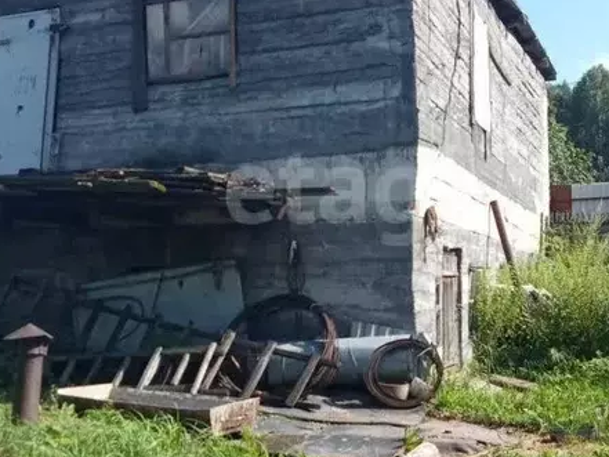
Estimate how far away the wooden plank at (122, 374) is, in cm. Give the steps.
Edges: (128, 356), (114, 387)
Physical size ≈ 28.8 cm
Size in pixels = sqrt((128 - 114)^2 + (387 - 356)^2) = 34 px
Focal length ≈ 780 px
Distance from the camera = focal length * physical size / size in pixels = 780 * 28.8 / 34 = 660.7 cm
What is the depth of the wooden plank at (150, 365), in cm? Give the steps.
Edges: (162, 346), (140, 389)
Physical size ≈ 39.7 cm
Size in pixels = sqrt((162 - 140)^2 + (389 - 346)^2) = 48 px
Distance from the camera = focal length * physical size / size in pixels = 780 * 39.7 / 48 = 645.1 cm
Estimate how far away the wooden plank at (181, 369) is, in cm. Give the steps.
Edges: (189, 351), (173, 387)
Physical size ≈ 32.8 cm
Size in pixels = sqrt((189 - 173)^2 + (387 - 351)^2) = 39 px
Distance from the camera = focal length * physical size / size in pixels = 780 * 32.8 / 39 = 656.0 cm
